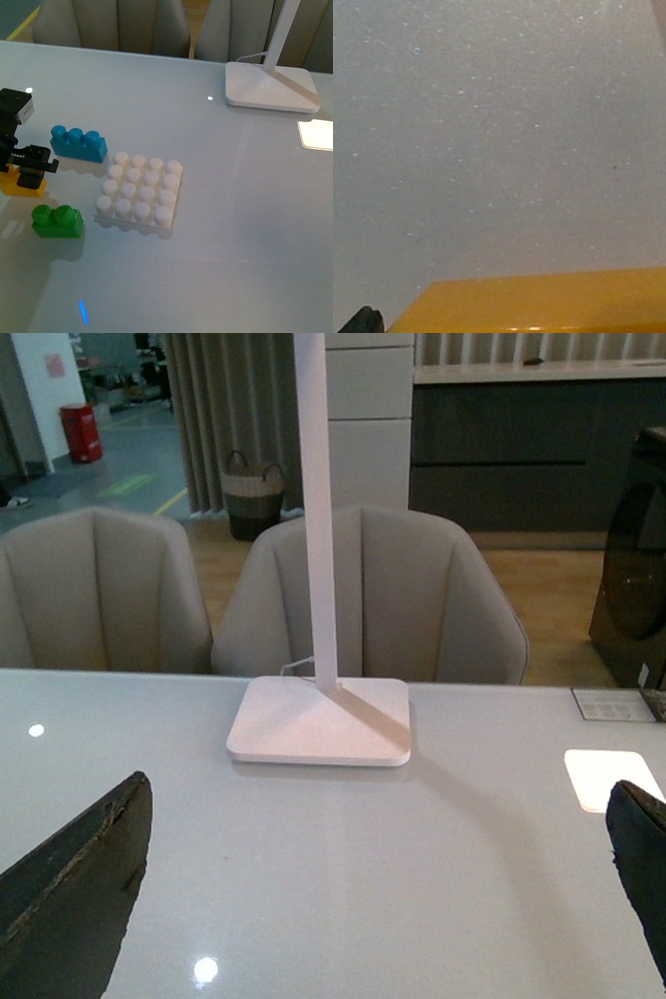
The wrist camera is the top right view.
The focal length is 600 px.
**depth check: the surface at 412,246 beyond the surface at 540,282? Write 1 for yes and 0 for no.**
1

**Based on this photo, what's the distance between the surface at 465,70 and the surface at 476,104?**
0.009 m

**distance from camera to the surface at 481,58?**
0.144 m

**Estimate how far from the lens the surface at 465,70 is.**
0.144 m

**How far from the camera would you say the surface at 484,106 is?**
0.144 m

